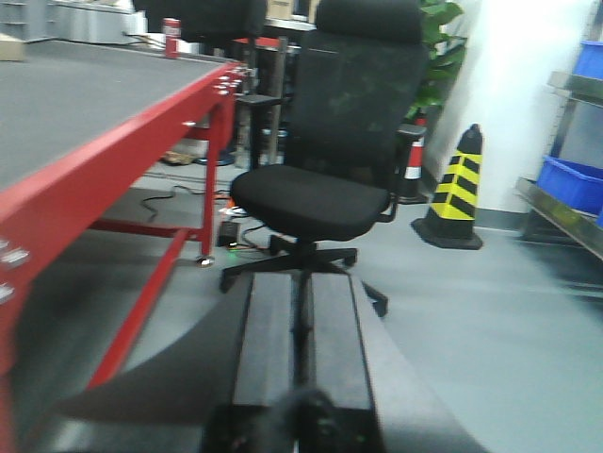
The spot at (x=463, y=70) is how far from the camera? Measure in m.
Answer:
Around 2.69 m.
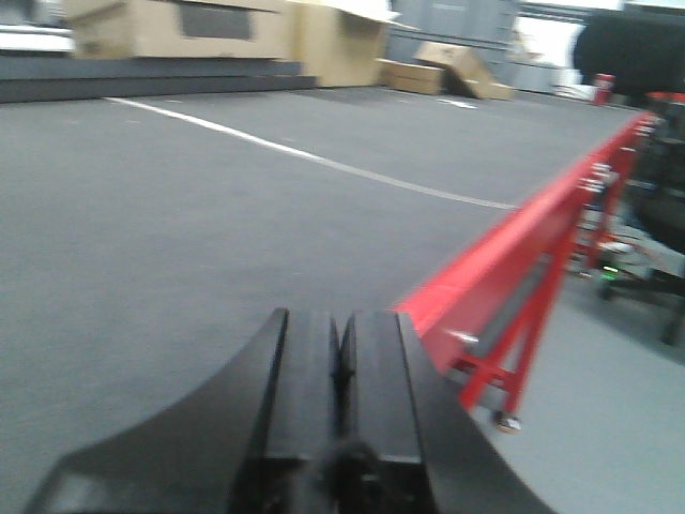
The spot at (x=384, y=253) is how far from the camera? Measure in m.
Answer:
Around 0.54 m.
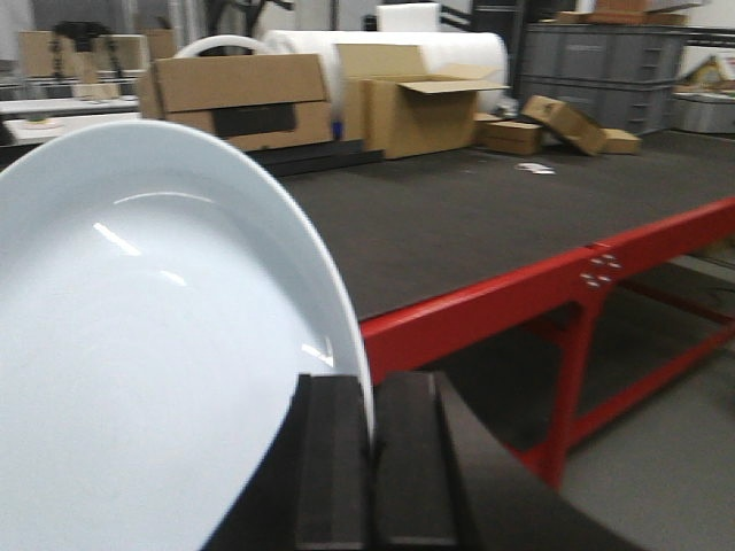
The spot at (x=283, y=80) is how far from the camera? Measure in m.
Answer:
Around 1.57 m.
